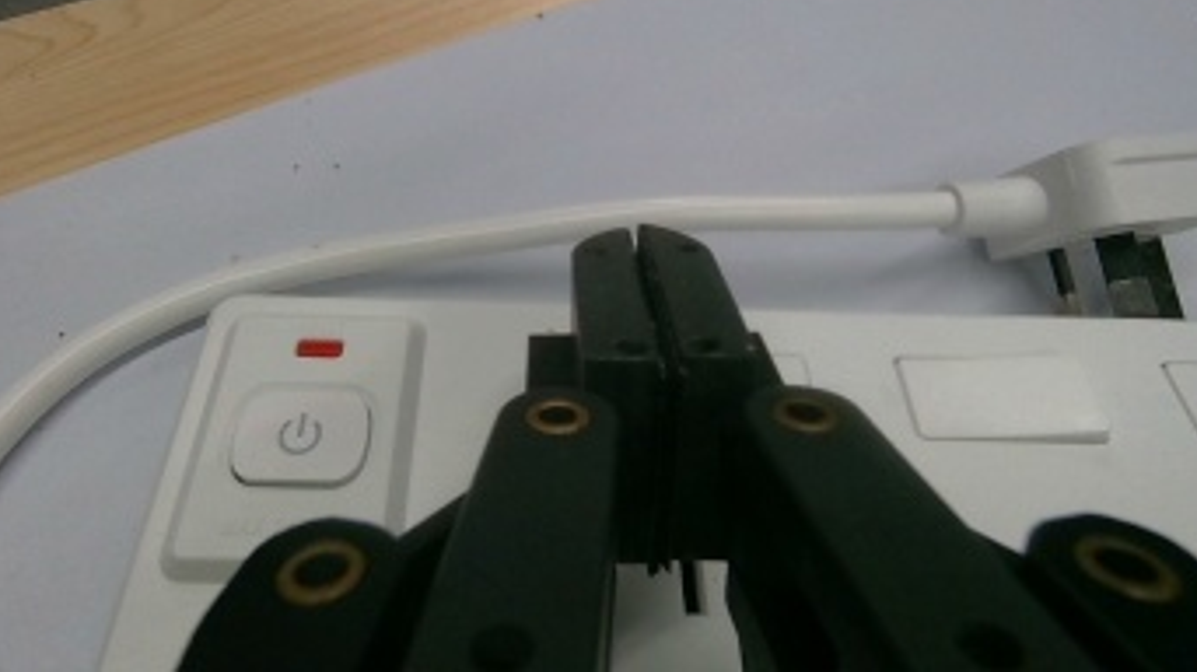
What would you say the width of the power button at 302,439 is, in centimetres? 1.8 cm.
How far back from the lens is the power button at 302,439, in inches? 4.0 in.
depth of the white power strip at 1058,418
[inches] 4.4 in.
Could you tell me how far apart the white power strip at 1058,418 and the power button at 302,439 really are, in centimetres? 11.0 cm.
